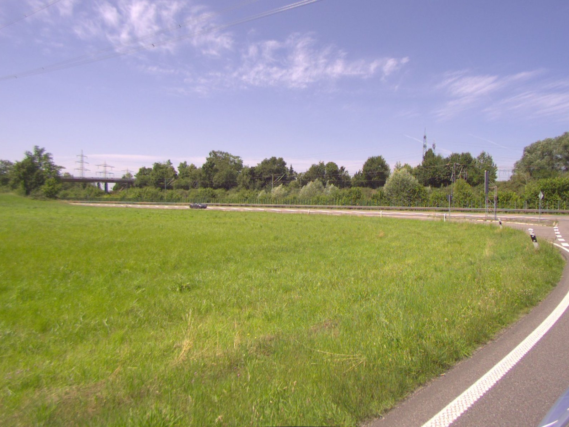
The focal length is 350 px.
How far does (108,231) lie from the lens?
23.7 meters

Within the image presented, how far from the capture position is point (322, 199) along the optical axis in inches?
2914

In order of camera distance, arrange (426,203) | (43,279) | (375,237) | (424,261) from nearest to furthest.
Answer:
(43,279) → (424,261) → (375,237) → (426,203)

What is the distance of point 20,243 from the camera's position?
16.7 metres

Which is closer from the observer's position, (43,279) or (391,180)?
(43,279)

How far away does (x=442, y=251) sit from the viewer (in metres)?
15.0

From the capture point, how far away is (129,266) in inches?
467

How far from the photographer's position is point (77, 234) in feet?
71.7

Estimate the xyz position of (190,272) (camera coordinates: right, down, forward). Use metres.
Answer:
(-2.88, 1.74, 11.07)

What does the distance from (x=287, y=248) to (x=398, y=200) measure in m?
53.0

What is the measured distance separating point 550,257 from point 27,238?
23.2 meters

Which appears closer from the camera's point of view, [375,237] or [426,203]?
[375,237]

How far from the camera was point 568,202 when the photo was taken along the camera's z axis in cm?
5004

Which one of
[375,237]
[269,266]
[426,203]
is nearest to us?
[269,266]

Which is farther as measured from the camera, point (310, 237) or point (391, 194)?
point (391, 194)

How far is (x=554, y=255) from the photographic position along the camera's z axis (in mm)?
10295

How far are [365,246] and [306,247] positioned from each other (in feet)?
8.92

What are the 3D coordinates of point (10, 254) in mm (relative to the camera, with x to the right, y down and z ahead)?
(-10045, 1449, 13398)

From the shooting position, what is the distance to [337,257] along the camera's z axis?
13.7 metres

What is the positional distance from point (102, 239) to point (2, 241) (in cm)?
544

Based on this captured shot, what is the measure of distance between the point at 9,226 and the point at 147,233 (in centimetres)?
1178

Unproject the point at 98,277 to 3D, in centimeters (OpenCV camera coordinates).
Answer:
(-527, 175, 1030)

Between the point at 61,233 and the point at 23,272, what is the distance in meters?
12.6
